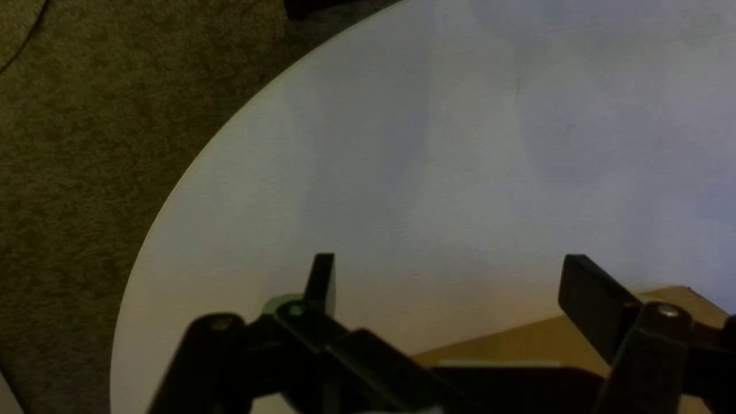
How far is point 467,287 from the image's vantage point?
535mm

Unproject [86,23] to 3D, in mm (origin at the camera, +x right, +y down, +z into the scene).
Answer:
(-810, -534, 1212)

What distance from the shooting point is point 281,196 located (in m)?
0.517

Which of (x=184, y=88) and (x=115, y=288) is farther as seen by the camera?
(x=115, y=288)

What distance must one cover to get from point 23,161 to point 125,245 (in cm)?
40.4

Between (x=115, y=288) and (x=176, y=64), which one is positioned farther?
(x=115, y=288)

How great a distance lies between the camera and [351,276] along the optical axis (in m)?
0.544

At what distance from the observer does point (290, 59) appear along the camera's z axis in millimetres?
1199

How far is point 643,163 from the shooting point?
46.8cm

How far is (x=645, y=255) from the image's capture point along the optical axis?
0.502m

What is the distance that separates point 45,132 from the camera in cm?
132.0

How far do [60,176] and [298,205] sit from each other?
124.2 centimetres

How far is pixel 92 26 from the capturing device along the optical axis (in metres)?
1.213

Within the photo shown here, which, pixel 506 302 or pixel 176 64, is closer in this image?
pixel 506 302

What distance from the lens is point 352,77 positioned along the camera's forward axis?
1.523 feet

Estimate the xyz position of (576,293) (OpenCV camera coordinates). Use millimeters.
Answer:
(72, 29, 147)

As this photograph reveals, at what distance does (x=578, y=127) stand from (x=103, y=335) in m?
1.708

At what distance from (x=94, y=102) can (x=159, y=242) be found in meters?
0.987

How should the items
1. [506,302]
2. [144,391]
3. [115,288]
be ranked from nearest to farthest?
1. [506,302]
2. [144,391]
3. [115,288]

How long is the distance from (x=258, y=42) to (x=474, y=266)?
3.166 feet

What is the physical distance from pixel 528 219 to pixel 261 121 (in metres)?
0.334

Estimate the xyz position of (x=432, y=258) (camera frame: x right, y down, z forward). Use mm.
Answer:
(80, 62, 527)

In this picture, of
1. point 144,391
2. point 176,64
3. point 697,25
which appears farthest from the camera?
point 176,64
